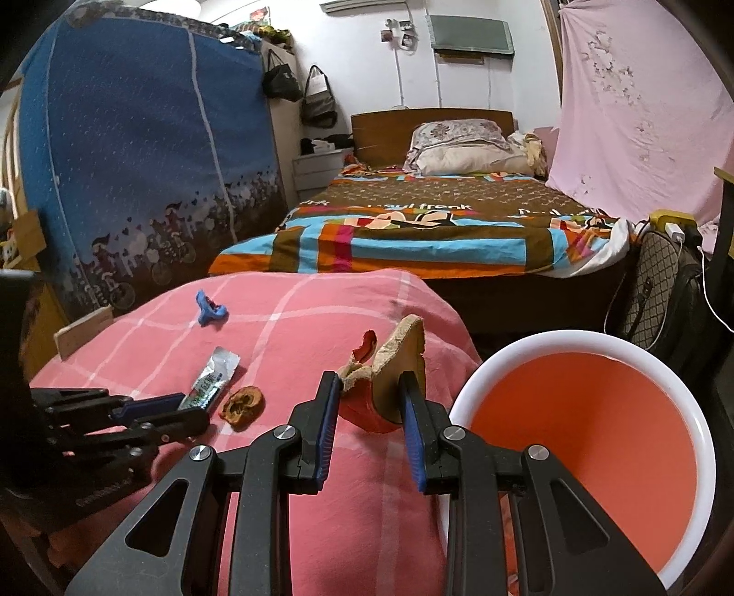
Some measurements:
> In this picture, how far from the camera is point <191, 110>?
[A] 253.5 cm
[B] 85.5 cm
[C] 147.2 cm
B
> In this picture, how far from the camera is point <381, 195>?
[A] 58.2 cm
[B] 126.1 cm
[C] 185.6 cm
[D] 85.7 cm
B
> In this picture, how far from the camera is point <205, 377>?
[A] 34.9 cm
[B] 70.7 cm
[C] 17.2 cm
C
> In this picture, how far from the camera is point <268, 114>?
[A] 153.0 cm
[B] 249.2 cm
A
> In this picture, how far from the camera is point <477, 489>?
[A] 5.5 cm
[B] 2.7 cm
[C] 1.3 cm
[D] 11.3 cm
A
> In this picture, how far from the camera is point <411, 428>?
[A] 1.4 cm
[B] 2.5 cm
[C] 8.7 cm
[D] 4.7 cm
C
